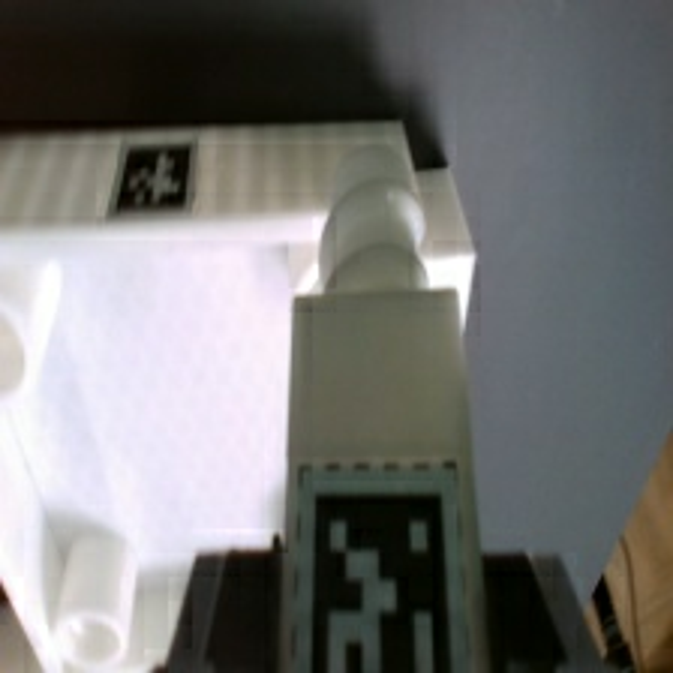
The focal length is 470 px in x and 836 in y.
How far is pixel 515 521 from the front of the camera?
0.936 ft

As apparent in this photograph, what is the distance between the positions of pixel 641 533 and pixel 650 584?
0.872 feet

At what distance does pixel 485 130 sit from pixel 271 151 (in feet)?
0.258

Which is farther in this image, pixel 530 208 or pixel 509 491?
pixel 509 491

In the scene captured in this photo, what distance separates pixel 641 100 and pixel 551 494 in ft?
0.470

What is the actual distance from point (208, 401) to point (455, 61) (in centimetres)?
12.7

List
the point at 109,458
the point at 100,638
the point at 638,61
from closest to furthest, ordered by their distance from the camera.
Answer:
the point at 638,61
the point at 109,458
the point at 100,638

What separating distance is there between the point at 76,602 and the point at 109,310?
9.4 centimetres

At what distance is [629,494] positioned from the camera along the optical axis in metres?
0.289

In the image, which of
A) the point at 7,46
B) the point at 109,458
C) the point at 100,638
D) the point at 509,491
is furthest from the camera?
the point at 509,491

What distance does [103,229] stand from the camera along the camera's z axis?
0.134 metres

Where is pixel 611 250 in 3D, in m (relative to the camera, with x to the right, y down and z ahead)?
(0.117, -0.020, 0.206)

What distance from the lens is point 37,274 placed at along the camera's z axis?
155 millimetres

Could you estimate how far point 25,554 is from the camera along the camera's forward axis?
21.3 centimetres

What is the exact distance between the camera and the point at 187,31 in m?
0.147

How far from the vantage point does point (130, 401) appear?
20.3 cm

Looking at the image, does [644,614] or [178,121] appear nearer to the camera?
[178,121]

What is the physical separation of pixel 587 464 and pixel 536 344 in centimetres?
7.7

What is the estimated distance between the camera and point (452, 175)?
0.180 metres

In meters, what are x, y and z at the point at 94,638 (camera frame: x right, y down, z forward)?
(-0.126, 0.089, 0.244)

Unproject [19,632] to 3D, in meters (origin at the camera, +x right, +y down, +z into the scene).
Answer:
(-0.173, 0.091, 0.254)

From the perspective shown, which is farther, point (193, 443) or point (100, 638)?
point (100, 638)

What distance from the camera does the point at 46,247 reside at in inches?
5.27
